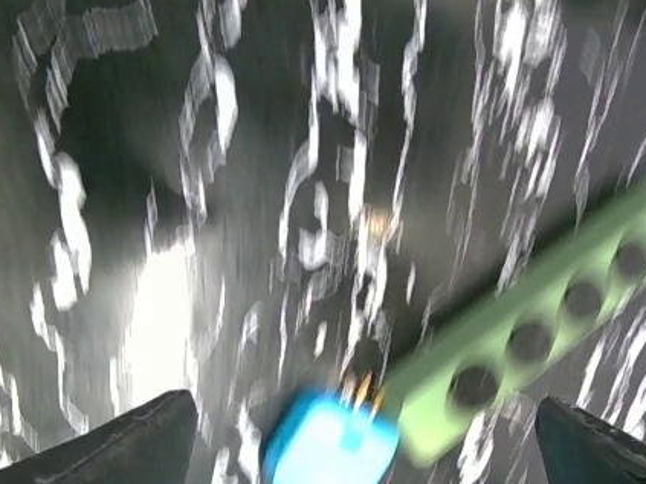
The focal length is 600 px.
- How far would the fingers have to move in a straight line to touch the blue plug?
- Around 0.173m to the blue plug.
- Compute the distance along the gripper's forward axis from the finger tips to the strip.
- I'd say 0.153m.
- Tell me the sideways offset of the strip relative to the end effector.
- For the strip: 0.109m to the right.
